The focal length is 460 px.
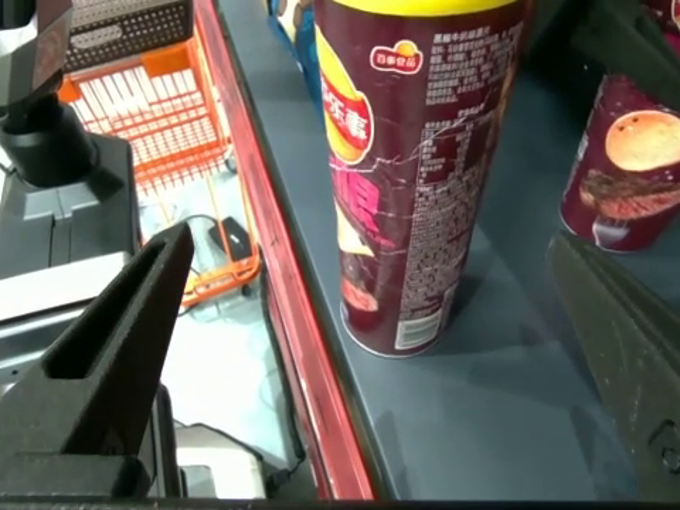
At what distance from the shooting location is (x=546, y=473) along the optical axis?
0.780 feet

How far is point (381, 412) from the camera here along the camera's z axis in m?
0.26

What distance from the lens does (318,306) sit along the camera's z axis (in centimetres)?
31.5

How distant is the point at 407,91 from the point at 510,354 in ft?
0.66

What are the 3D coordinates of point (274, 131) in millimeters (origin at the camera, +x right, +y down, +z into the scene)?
(-60, -114, 426)

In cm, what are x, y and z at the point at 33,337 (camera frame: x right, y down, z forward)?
(-26.6, 7.2, 40.2)

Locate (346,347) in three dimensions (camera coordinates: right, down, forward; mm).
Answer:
(4, 57, 283)

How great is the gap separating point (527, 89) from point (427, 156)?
1.134 feet

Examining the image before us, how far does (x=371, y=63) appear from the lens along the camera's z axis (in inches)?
4.93

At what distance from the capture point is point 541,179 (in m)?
0.37

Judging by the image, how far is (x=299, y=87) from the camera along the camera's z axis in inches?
18.40

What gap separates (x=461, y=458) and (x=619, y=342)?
0.18 metres

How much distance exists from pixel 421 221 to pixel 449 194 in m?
0.02

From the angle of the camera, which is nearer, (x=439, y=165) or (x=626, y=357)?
(x=626, y=357)

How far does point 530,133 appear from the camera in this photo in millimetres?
401

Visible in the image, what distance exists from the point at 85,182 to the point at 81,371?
1.471 feet

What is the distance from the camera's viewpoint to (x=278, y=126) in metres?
0.43

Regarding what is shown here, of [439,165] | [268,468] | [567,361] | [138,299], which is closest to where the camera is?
[138,299]

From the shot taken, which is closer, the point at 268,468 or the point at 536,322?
the point at 536,322

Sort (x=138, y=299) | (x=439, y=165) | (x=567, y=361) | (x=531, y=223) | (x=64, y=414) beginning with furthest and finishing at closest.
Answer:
(x=531, y=223)
(x=567, y=361)
(x=439, y=165)
(x=138, y=299)
(x=64, y=414)

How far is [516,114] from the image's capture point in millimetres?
419

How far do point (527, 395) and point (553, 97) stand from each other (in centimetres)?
29.1
